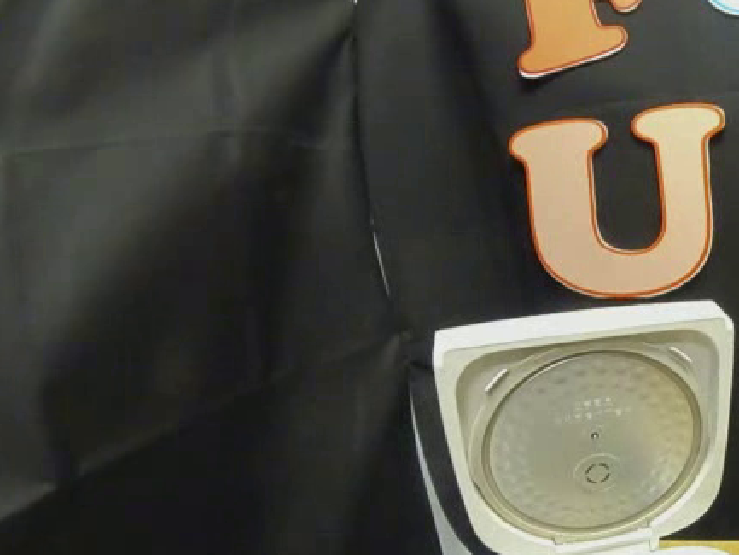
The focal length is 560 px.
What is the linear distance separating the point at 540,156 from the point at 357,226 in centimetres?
36.6

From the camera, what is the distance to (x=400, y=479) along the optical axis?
0.970 m

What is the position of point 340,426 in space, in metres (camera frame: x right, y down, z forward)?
(-0.060, 0.270, 0.893)

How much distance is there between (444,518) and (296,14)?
117.9 centimetres

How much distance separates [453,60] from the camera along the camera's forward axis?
968 millimetres

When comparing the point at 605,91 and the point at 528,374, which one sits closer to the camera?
the point at 528,374

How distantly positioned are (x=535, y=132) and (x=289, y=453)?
679mm

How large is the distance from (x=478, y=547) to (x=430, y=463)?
23.5 centimetres

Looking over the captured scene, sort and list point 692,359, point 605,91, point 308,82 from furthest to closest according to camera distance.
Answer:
point 308,82
point 605,91
point 692,359

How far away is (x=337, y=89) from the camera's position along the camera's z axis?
1.031 meters

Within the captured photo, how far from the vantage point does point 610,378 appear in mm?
382

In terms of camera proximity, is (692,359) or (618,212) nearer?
(692,359)

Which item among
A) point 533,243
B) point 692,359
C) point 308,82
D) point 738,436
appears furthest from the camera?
point 308,82

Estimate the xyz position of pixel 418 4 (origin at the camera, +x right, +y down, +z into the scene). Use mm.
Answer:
(24, -625, 1005)

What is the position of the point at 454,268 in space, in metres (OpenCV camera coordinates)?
(0.155, -0.016, 0.986)

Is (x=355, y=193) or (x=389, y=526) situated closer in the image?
(x=389, y=526)

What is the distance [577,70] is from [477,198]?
30.7 cm

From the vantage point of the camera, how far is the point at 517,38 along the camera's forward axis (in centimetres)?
85.6

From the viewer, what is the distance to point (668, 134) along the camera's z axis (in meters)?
0.671

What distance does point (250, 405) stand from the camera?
0.769 meters

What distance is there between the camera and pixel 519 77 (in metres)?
0.857

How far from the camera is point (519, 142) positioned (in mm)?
860

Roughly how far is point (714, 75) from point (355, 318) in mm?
732
